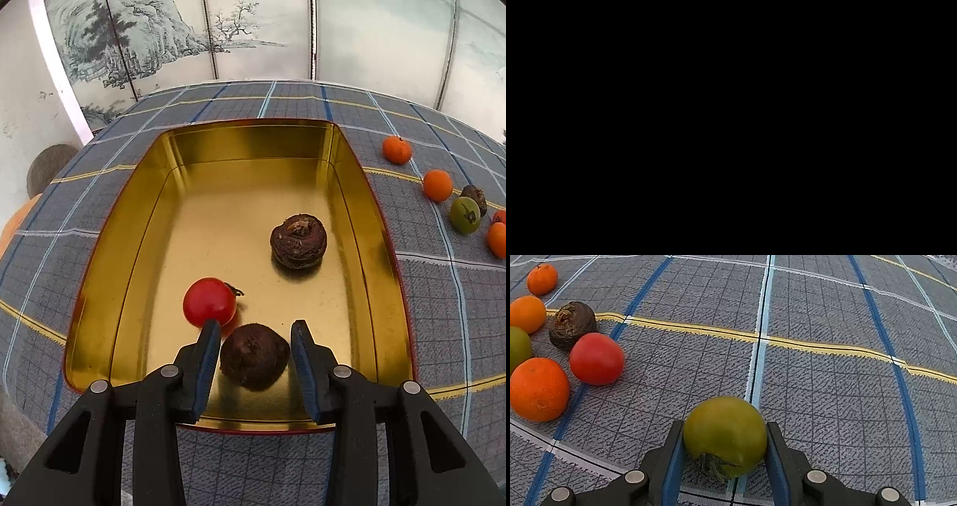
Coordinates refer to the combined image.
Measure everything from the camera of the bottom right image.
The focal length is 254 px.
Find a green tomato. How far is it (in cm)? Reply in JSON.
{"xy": [725, 435], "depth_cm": 9.8}
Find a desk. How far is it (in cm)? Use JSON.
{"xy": [829, 340], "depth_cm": 17.4}
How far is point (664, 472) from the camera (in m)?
0.080
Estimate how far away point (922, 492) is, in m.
0.099
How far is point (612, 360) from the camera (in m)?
0.134
